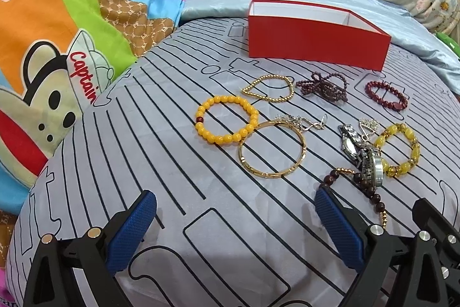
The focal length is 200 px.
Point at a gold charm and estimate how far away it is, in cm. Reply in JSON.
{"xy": [252, 85], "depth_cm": 22.4}
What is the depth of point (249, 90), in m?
0.222
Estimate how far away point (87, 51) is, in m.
0.215
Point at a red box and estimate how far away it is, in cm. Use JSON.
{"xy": [290, 29], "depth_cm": 23.7}
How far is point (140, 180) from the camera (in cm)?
14.8
